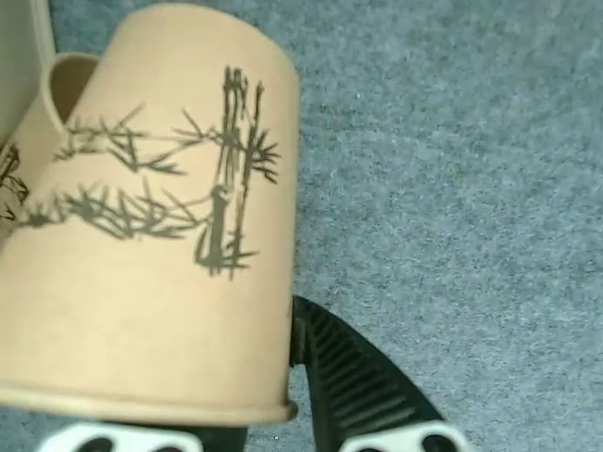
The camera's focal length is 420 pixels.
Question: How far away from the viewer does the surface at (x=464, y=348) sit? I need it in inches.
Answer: ~9.7 in

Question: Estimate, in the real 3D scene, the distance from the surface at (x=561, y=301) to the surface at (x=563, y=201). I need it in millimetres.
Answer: ~59 mm

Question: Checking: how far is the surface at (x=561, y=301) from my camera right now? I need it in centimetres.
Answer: ~23.4 cm

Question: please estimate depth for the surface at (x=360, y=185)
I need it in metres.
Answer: ~0.212 m

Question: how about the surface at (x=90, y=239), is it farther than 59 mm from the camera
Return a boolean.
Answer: True

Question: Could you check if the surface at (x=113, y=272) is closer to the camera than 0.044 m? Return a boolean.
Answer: False

